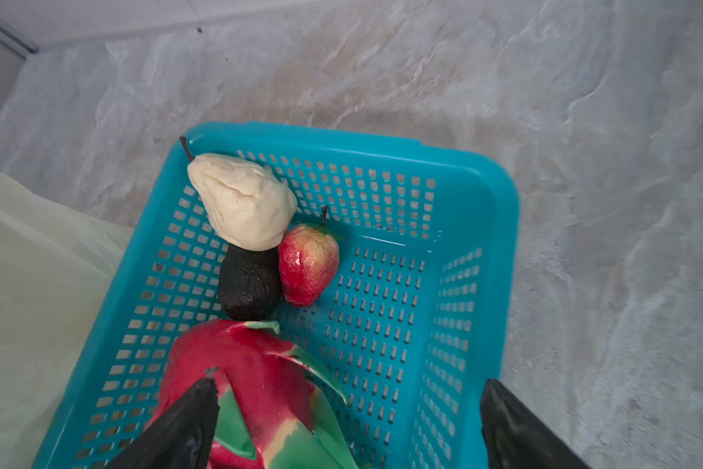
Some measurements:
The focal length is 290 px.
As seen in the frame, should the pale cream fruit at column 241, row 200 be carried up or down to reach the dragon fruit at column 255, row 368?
down

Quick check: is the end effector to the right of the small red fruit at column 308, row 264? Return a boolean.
true

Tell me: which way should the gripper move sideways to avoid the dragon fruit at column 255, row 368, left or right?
right

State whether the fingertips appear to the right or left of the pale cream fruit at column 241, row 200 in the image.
right

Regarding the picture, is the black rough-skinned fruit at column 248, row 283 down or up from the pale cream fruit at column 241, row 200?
down

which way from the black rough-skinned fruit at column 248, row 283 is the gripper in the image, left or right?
right

